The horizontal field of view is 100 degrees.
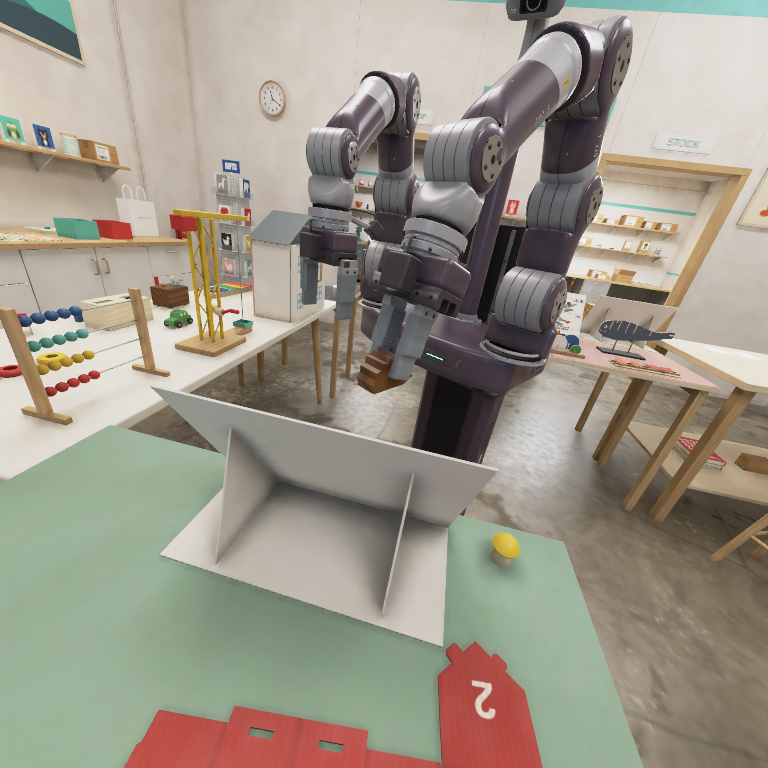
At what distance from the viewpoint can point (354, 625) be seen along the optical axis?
0.423 m

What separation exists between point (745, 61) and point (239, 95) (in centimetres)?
473.1

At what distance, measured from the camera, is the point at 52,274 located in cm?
212.2

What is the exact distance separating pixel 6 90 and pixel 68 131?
0.385 meters

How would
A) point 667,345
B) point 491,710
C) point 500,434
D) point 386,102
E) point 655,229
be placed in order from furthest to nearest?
point 655,229
point 500,434
point 667,345
point 386,102
point 491,710

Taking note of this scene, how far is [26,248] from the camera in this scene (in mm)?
1949

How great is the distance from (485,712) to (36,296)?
3060 mm

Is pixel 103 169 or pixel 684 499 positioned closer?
pixel 684 499

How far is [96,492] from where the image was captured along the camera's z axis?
0.553 metres

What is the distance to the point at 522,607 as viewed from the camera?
47.3cm

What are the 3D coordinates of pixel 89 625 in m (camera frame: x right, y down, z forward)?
(-0.356, 0.292, 0.385)

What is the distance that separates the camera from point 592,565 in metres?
1.487

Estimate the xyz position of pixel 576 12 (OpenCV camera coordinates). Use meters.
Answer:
(1.666, -3.216, 2.760)

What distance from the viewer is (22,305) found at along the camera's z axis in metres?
2.005

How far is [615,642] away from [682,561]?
28.28 inches

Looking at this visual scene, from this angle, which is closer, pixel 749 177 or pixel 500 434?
pixel 500 434

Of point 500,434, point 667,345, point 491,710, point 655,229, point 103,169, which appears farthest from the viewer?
point 655,229

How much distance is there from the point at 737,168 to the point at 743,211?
40.0 centimetres

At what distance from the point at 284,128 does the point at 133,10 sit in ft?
4.684

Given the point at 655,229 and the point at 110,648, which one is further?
the point at 655,229

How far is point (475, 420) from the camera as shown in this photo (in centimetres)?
92.7

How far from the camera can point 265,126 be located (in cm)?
358.8

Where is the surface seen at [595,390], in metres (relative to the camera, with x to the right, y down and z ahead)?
(1.618, 0.050, 2.439)
